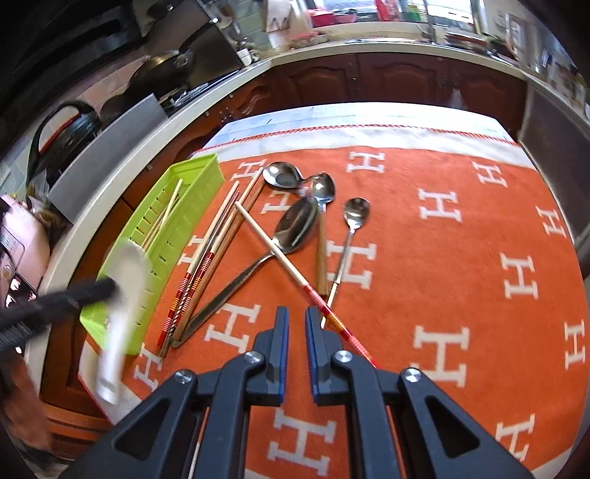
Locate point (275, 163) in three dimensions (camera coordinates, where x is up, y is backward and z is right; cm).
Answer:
(12.5, -29.0, -2.7)

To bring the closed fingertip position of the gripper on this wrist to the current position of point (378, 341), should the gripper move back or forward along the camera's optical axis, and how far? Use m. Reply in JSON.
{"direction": "forward", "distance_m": 0.019}

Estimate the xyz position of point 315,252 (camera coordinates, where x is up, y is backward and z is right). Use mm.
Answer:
(1, -206, 18)

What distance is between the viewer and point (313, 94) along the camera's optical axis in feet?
2.578

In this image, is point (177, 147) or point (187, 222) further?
point (177, 147)

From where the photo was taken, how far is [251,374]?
73mm

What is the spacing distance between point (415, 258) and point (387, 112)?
0.321m

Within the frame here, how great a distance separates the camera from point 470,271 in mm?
151

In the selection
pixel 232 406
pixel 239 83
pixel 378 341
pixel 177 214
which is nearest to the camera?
pixel 232 406

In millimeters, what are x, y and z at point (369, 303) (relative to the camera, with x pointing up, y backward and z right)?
(-38, -166, 57)

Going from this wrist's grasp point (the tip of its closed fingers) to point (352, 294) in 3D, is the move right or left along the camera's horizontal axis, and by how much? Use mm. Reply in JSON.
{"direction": "right", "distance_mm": 45}

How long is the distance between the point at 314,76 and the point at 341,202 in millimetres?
824

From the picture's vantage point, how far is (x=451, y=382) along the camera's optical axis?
11.2cm

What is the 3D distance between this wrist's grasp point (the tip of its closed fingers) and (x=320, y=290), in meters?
0.053

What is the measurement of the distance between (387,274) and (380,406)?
0.441ft

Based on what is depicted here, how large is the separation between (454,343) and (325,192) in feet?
0.633

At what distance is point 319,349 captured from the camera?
0.086 metres

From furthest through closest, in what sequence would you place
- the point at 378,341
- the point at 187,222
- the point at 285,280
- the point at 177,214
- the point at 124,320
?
the point at 187,222 > the point at 177,214 > the point at 285,280 > the point at 378,341 > the point at 124,320

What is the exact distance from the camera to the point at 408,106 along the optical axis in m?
0.339

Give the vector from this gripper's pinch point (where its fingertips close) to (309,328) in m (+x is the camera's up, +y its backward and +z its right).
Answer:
(0.002, 0.027, 0.005)

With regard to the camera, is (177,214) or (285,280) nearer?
(285,280)

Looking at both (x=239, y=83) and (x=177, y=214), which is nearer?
(x=177, y=214)

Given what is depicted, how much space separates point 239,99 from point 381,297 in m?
0.742

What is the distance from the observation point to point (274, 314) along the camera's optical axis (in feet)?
0.601

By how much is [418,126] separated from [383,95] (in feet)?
1.999

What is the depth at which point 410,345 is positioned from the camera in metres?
0.139

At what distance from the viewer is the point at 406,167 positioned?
237 mm
